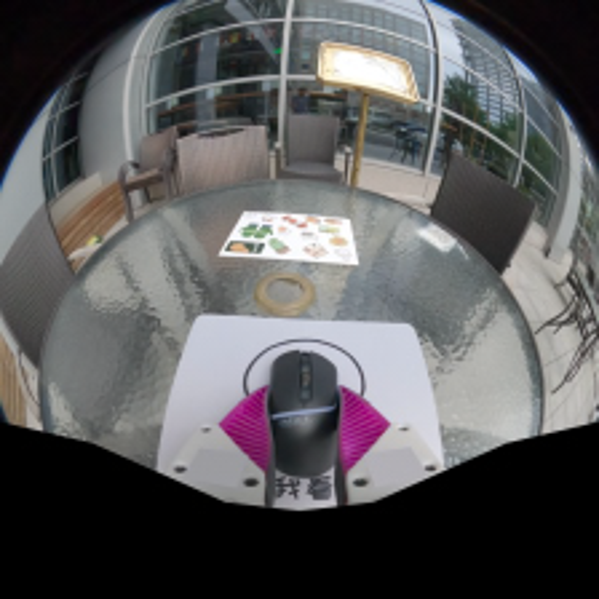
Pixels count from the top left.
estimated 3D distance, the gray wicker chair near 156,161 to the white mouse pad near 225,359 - 2976 millimeters
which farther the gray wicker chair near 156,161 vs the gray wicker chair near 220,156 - The gray wicker chair near 156,161
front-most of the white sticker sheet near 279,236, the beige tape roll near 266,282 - The beige tape roll
